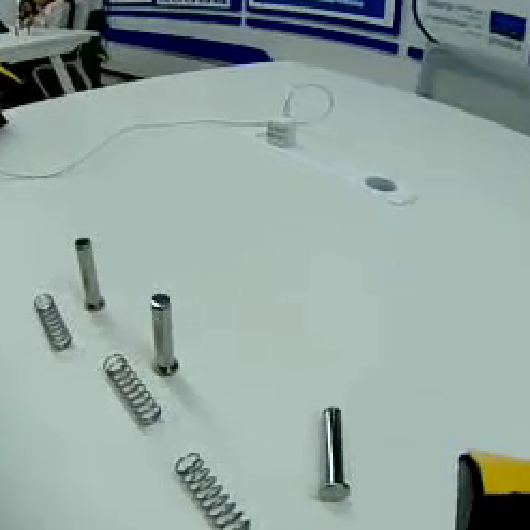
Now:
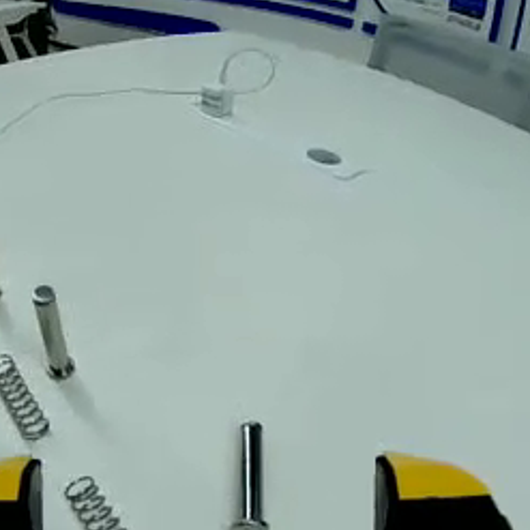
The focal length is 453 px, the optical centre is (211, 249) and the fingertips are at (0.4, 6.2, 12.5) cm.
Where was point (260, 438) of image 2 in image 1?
[339, 420]
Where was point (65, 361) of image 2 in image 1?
[171, 360]
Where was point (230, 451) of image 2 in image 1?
[314, 432]
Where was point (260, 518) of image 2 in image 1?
[343, 482]
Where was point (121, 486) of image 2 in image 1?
[223, 460]
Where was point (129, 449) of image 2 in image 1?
[229, 431]
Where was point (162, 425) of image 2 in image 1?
[256, 412]
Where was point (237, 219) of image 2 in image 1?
[308, 241]
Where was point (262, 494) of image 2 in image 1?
[343, 466]
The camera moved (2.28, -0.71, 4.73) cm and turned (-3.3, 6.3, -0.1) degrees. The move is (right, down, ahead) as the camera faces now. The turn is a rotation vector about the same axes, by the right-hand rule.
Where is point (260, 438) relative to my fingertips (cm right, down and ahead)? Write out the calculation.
Same point in image 1: (339, 420)
Lens distortion: too large to triangulate
Depth ≈ 20.5 cm
Right of the camera ≈ 2.3 cm
Down from the camera ≈ 9.1 cm
From the fingertips = (right, down, depth) - fingertips = (2.3, 9.1, 20.5) - (0.4, 6.2, 12.5) = (1.9, 2.9, 8.0) cm
If I closed now, would that point be between the fingertips? no
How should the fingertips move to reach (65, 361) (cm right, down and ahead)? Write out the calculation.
Same point in image 1: (171, 360)
Lens distortion: too large to triangulate
Depth ≈ 23.2 cm
Right of the camera ≈ -7.9 cm
Down from the camera ≈ 6.1 cm
From the fingertips = (right, down, depth) - fingertips = (-7.9, 6.1, 23.2) - (0.4, 6.2, 12.5) = (-8.3, -0.1, 10.7) cm
If I closed now, would that point be between the fingertips? no
